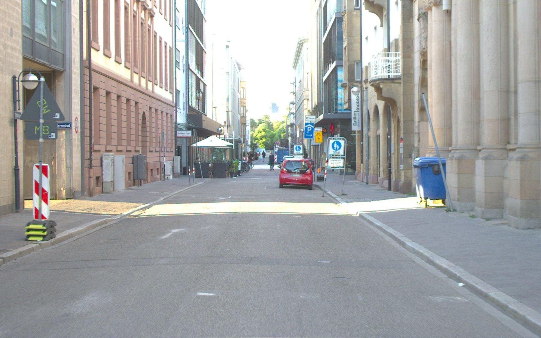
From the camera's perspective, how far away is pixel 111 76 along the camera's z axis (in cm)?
3723

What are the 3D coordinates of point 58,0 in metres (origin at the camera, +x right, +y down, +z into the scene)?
(-6.47, -5.06, 29.74)

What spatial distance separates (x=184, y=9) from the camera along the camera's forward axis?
2582 inches

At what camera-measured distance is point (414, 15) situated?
114ft

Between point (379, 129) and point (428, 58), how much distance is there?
1619 centimetres

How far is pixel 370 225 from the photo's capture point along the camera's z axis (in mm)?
22162

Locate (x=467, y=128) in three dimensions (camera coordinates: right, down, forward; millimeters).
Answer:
(5011, -932, 24368)

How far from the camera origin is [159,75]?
52988mm

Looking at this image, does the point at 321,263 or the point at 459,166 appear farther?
the point at 459,166

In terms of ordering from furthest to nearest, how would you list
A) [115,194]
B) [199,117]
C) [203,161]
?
[199,117]
[203,161]
[115,194]

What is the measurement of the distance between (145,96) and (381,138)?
11.5 m

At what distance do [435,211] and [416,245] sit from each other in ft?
27.4

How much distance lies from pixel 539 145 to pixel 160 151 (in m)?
36.0

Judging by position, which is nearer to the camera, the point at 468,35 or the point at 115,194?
the point at 468,35

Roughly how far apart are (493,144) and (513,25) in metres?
3.78

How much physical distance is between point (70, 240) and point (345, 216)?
913cm

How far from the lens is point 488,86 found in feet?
78.1

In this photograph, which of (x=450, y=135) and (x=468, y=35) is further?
(x=450, y=135)

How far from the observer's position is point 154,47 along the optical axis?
50.5m

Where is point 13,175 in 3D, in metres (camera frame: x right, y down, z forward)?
(-6.28, 0.23, 23.73)

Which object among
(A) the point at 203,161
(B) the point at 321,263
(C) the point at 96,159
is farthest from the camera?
(A) the point at 203,161

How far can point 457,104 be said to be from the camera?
27.4 metres

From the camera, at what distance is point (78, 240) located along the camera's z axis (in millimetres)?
19227
